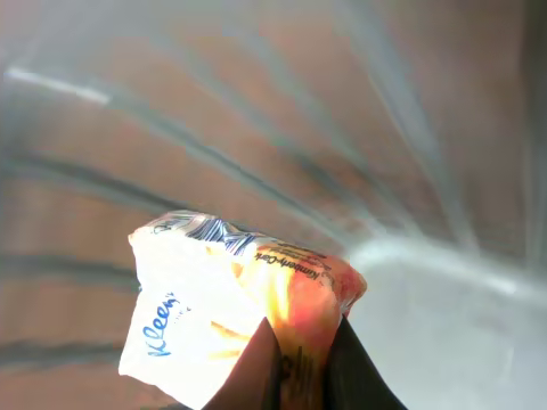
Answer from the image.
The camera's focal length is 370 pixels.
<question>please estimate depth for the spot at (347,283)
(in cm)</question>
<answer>about 8.3 cm</answer>
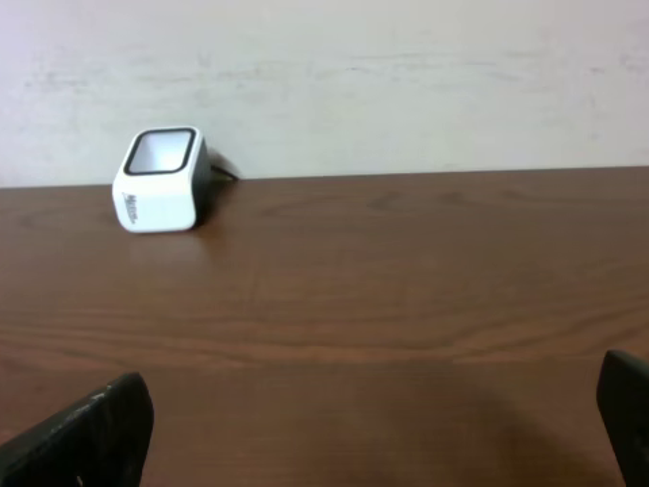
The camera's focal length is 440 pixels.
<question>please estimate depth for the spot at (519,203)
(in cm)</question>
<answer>about 51.7 cm</answer>
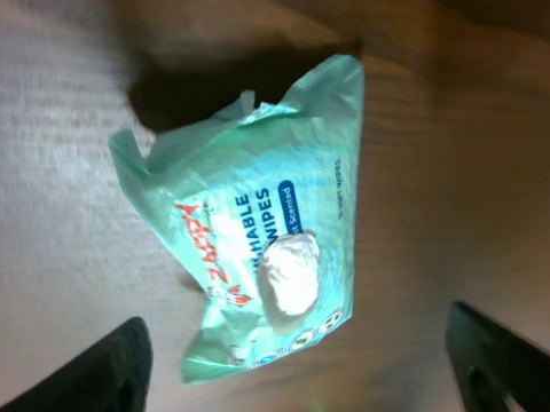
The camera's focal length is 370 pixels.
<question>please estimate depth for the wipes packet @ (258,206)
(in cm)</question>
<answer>about 10.2 cm</answer>
